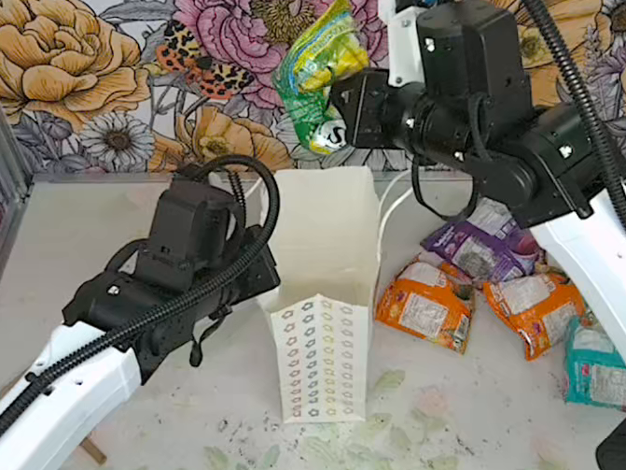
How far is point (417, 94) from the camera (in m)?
0.580
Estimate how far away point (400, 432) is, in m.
0.939
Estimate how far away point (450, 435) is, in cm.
93.6
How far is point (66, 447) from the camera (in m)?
0.494
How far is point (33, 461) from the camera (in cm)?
46.2
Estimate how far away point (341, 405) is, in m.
0.928
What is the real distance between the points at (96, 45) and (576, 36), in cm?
72.4
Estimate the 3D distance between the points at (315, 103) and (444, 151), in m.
0.186
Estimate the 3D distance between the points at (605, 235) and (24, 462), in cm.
40.8
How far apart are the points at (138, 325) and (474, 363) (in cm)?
60.2
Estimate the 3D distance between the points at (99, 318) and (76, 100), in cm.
72.5
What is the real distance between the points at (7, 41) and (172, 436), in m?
0.637
